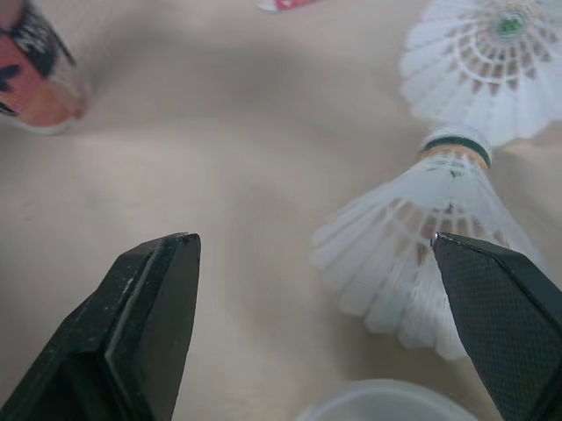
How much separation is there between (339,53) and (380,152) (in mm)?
75

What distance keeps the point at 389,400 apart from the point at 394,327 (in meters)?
0.02

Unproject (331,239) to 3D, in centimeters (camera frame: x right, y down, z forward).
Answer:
(1.8, 1.1, 12.9)

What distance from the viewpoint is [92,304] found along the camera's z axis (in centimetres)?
6.1

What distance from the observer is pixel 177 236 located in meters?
0.08

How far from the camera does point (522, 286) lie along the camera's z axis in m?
0.07

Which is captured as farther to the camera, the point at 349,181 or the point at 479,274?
the point at 349,181

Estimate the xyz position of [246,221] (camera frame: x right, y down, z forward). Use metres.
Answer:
(-0.015, 0.004, 0.141)

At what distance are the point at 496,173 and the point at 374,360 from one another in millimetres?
84

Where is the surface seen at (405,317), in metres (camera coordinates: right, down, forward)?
(0.039, 0.034, 0.107)

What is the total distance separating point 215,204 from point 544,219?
4.85 inches

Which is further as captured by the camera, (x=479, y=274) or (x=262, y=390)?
(x=262, y=390)

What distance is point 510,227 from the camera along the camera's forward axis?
0.374 ft

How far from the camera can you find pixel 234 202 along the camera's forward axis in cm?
15.0

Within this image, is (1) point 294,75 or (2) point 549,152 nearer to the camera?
(2) point 549,152

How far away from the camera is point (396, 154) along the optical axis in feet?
0.47

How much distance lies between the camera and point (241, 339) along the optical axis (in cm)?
11.4

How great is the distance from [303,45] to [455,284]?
0.16 metres

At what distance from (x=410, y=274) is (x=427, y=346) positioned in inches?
0.95

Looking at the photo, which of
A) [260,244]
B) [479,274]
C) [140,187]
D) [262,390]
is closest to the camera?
[479,274]

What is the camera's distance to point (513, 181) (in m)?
0.12

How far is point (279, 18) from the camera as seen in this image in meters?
0.23

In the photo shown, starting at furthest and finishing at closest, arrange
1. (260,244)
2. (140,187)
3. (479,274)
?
(140,187) > (260,244) > (479,274)
